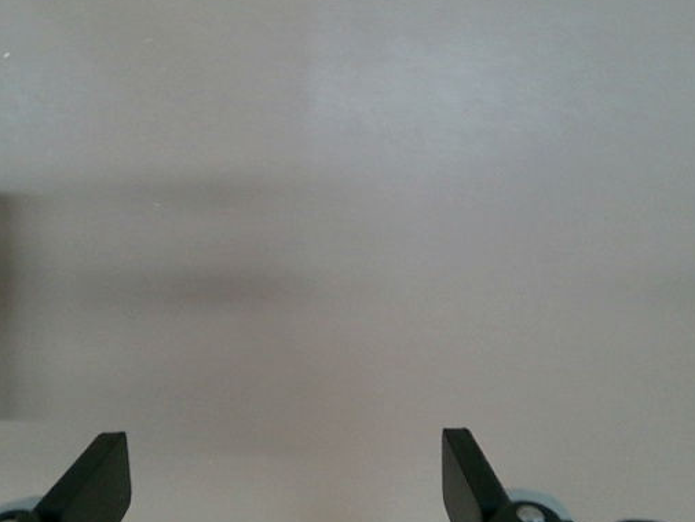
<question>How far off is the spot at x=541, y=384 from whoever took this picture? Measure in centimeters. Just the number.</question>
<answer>58.1</answer>
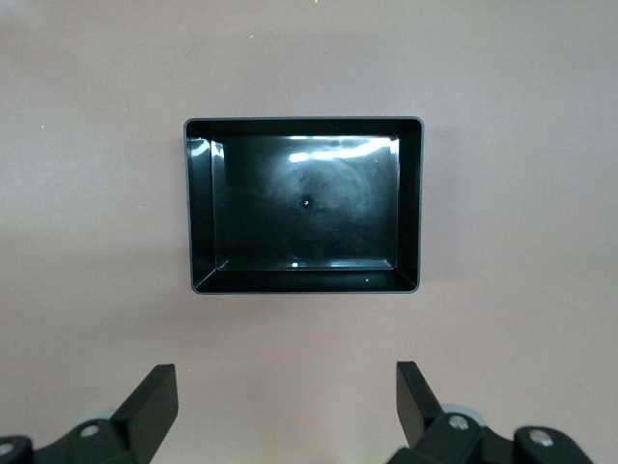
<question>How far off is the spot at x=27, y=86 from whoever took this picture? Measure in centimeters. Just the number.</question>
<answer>59.1</answer>
